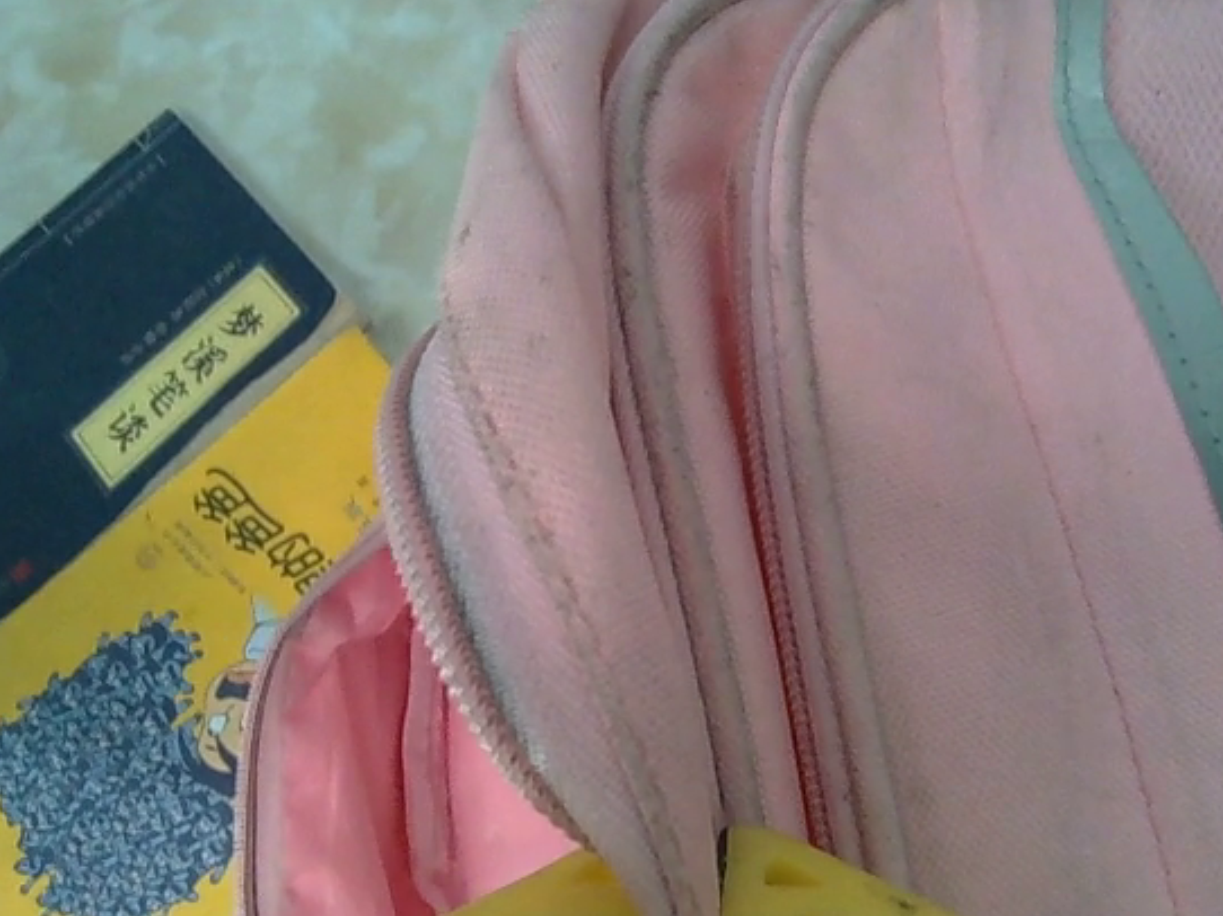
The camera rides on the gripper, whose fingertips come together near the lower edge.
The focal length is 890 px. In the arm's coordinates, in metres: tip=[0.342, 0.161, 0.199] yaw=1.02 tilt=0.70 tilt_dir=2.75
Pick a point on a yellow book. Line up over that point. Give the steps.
Yellow book: pixel (113, 684)
Spot straight below the gripper: (779, 800)
Offset right in the image ≈ -0.218 m
Offset up in the image ≈ 0.036 m
Image right, in the arm's axes = (cos(yaw), sin(yaw)) = (cos(1.02), sin(1.02)) = (0.523, 0.852)
Image up, in the arm's axes = (-sin(yaw), cos(yaw)) = (-0.852, 0.523)
Move = offset right × image right + offset up × image up = -0.218 × (0.523, 0.852) + 0.036 × (-0.852, 0.523) = (-0.145, -0.167) m
Goal = tip + move = (0.342, 0.161) + (-0.145, -0.167) = (0.197, -0.006) m
Distance to move = √((-0.145)² + (-0.167)²) = 0.221 m
Lined up to begin with (within 0.02 m)? 0.221 ≥ 0.02, so no
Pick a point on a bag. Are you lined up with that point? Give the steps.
Bag: pixel (779, 233)
Spot straight below the gripper: (779, 800)
Offset right in the image ≈ 0.009 m
Offset up in the image ≈ 0.097 m
Image right, in the arm's axes = (cos(yaw), sin(yaw)) = (cos(1.02), sin(1.02)) = (0.523, 0.852)
Image up, in the arm's axes = (-sin(yaw), cos(yaw)) = (-0.852, 0.523)
Move = offset right × image right + offset up × image up = 0.009 × (0.523, 0.852) + 0.097 × (-0.852, 0.523) = (-0.078, 0.058) m
Goal = tip + move = (0.342, 0.161) + (-0.078, 0.058) = (0.264, 0.219) m
Distance to move = √((-0.078)² + 0.058²) = 0.097 m
Lined up (within 0.02 m)? 0.097 ≥ 0.02, so no
